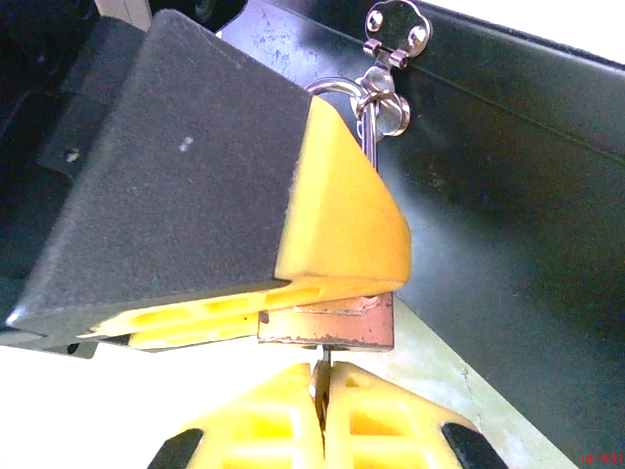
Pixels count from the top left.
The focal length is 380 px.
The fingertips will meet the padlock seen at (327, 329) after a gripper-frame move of zero centimetres to the right, two centimetres up and one centimetre back.
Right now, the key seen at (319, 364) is one centimetre from the gripper tips.
